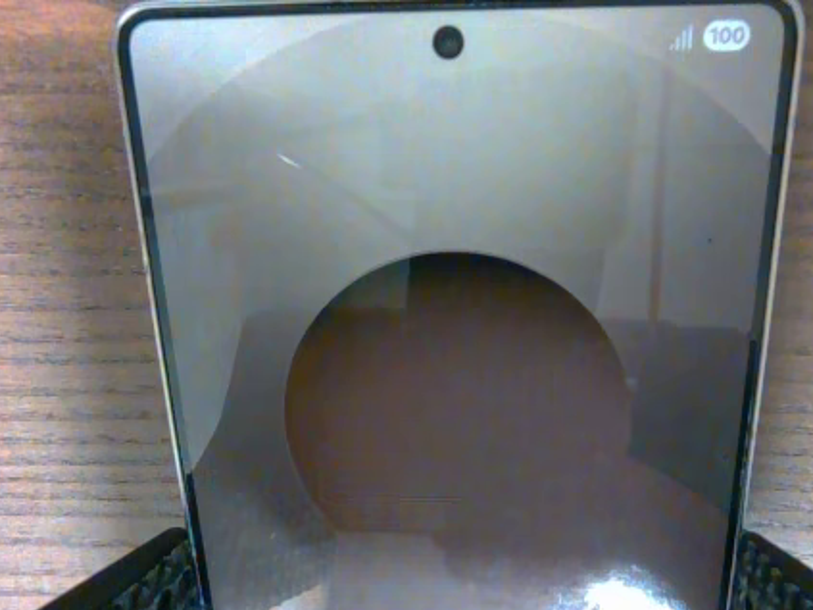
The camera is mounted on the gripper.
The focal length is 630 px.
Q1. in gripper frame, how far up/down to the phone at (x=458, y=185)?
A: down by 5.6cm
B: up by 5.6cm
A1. B

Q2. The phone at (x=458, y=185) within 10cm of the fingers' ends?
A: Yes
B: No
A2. A

